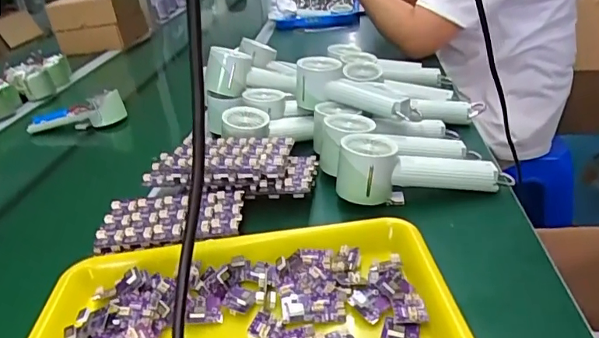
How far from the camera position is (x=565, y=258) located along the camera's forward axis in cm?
92.6

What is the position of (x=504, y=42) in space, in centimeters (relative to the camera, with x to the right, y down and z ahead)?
(40.8, -25.1, 96.6)

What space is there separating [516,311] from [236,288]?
23.9cm

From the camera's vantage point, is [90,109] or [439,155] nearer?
[439,155]

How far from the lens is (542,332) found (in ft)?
1.28

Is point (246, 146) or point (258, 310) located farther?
point (246, 146)

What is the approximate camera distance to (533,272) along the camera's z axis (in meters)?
0.43

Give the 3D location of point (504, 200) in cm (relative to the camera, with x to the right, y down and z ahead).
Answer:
(22.1, 3.4, 52.4)

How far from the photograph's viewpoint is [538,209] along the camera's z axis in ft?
4.03

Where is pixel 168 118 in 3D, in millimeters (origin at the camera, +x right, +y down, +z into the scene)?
(-465, -178, 1725)

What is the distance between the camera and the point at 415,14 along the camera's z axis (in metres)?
0.91

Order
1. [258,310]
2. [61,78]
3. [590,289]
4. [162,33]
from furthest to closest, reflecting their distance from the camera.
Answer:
[162,33] > [61,78] > [590,289] > [258,310]

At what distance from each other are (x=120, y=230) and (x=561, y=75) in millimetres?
926

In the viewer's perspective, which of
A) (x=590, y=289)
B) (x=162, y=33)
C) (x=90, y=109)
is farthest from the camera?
(x=162, y=33)

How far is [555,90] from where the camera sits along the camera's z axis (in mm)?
1016

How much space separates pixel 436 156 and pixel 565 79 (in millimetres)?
656

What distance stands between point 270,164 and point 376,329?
0.22 meters

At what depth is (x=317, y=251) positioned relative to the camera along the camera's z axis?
458 mm

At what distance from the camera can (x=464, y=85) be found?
3.391 ft

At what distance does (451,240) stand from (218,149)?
27.9 cm

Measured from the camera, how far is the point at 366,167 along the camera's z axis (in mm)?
504

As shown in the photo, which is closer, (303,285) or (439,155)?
(303,285)

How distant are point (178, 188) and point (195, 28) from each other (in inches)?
15.28
